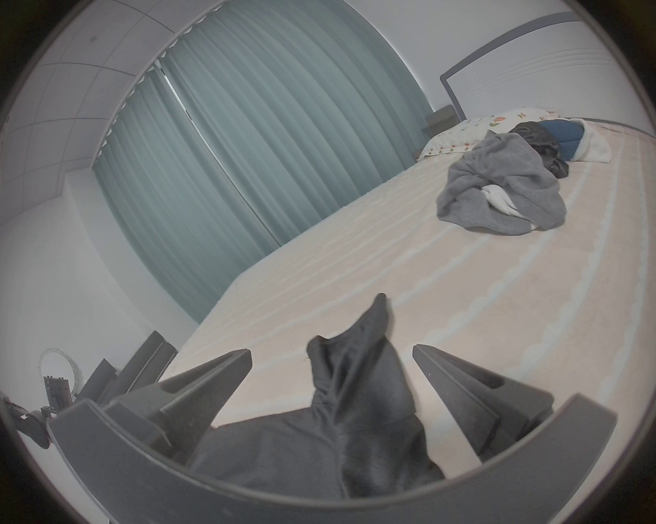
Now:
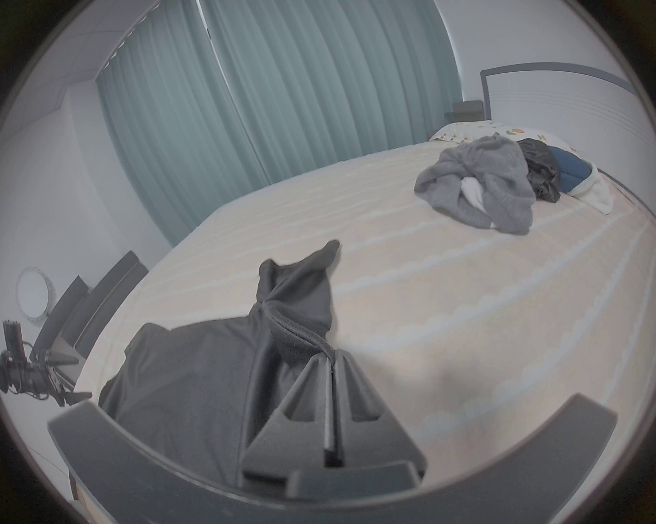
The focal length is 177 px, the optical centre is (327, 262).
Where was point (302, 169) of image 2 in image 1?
[308, 223]
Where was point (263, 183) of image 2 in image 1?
[273, 245]
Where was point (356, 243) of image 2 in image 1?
[406, 292]
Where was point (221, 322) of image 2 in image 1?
[277, 419]
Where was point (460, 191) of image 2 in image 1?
[488, 203]
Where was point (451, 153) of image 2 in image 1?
[459, 166]
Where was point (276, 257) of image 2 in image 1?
[320, 329]
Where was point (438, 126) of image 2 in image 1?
[421, 143]
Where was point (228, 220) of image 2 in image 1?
[250, 290]
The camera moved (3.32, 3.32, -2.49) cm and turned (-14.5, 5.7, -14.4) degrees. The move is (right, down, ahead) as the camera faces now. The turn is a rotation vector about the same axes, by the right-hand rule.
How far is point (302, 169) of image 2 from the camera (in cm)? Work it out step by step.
Match in image 1: (308, 223)
Lens distortion: too large to triangulate
Estimated depth: about 129.9 cm
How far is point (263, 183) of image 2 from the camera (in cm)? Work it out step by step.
Match in image 1: (273, 245)
Lens distortion: too large to triangulate
Estimated depth: about 137.3 cm
